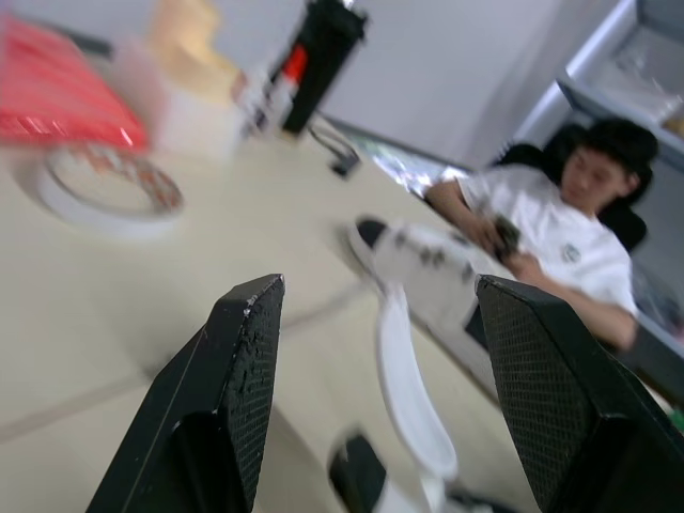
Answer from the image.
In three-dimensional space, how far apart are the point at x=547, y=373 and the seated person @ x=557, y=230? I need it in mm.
1196

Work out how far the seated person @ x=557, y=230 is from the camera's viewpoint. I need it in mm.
1129

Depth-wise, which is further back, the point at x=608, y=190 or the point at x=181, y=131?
point at x=608, y=190

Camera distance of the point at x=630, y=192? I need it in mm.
1124

